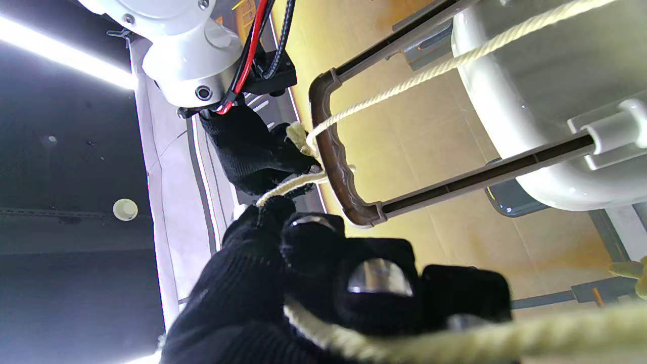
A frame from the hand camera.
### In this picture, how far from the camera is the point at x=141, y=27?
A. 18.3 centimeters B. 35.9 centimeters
A

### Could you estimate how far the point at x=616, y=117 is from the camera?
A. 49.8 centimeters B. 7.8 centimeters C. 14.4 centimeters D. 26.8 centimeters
C

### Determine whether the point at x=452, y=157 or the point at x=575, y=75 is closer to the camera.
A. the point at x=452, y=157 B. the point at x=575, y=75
B

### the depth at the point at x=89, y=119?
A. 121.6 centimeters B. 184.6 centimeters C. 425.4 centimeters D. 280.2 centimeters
B

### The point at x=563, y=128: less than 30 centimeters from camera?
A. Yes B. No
A

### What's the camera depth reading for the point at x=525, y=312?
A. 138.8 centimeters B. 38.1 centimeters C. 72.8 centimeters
B

